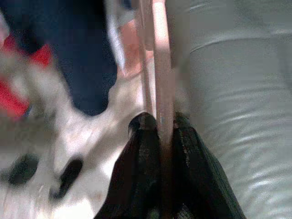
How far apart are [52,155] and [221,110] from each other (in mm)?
721

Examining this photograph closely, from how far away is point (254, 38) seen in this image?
0.487m

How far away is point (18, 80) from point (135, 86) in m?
0.680

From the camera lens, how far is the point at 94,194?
693mm

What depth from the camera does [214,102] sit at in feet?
1.353

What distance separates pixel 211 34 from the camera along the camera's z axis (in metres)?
0.492

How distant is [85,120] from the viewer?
85.8 centimetres

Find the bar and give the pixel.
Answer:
[161, 68]

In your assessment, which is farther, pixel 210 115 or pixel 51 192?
pixel 51 192

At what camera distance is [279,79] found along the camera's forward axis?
0.430m

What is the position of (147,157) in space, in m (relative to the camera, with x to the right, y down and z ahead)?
(0.001, 0.017, 0.061)

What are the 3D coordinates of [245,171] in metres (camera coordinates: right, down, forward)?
(0.189, 0.122, 0.340)

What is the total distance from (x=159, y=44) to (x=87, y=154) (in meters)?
0.773

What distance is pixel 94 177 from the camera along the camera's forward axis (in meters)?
0.724

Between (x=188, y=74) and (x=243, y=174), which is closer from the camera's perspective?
(x=243, y=174)

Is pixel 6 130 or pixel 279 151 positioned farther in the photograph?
pixel 6 130

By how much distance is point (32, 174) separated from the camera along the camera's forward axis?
19.30 inches

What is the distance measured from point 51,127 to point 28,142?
11.9cm
